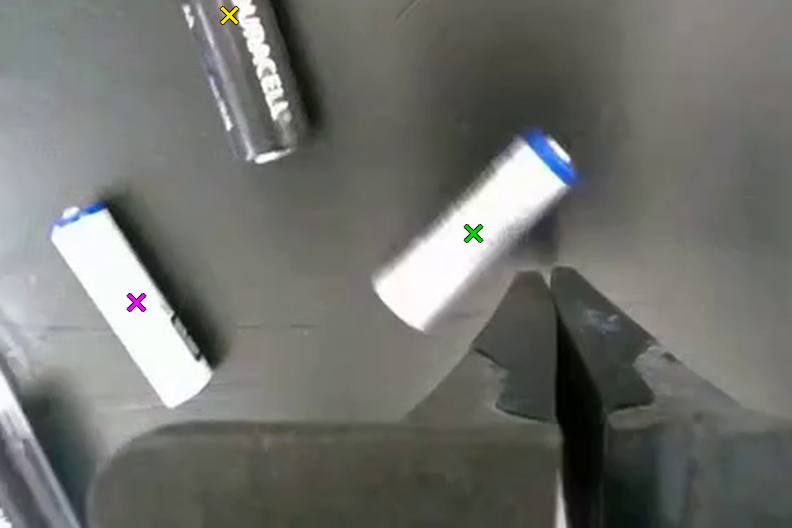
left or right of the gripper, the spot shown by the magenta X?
Left.
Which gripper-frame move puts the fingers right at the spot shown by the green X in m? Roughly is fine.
0.01 meters to the left; 0.01 meters up; 0.01 meters forward.
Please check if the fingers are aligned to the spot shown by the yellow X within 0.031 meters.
No.
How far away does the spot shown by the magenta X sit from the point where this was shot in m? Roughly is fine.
0.12 meters.
